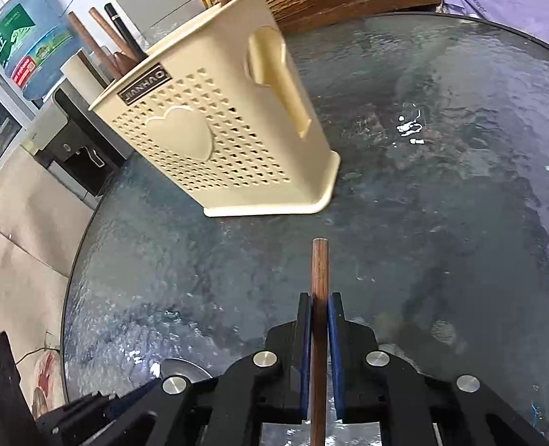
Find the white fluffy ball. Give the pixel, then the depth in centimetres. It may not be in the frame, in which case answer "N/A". N/A
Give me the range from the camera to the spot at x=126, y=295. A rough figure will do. 30 cm
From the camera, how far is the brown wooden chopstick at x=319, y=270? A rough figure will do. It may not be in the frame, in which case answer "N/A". 13 cm
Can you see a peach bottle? nope
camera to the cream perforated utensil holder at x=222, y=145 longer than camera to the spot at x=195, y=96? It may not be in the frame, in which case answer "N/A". yep
